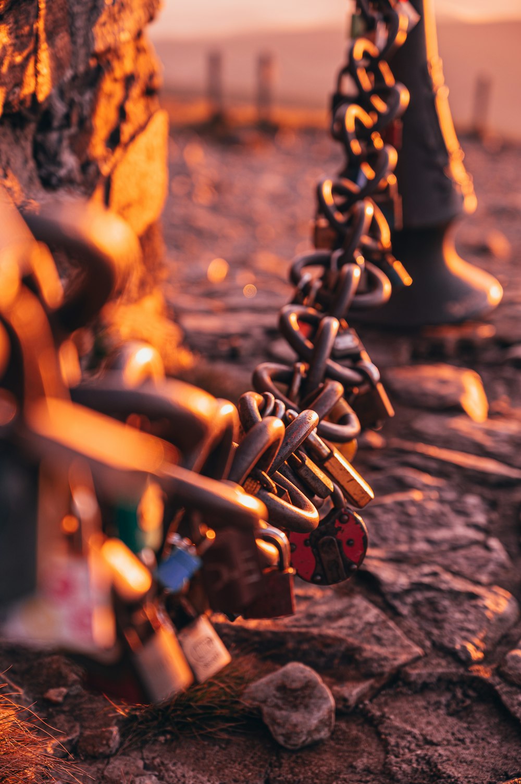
Comparing the silver padlock at pixel (x=201, y=645) with the padlock at pixel (x=157, y=654), the object at greater depth is the silver padlock.
The red padlock at pixel (x=331, y=548) has a depth from the camera of 73.0 centimetres.
Relative to the camera, the spot at pixel (x=1, y=395) sits at a depth of 47.7 centimetres.
The range from the camera to the spot at pixel (x=443, y=602) is 89.9 centimetres.
The z-distance from the camera to the spot at pixel (x=352, y=629) is 86.7 centimetres.
Straight-line distance, the padlock at pixel (x=157, y=654) to the red padlock at pixel (x=331, y=548): 23.5 centimetres.
The camera sees the spot at pixel (x=414, y=550) at a depth of 97.1 centimetres.
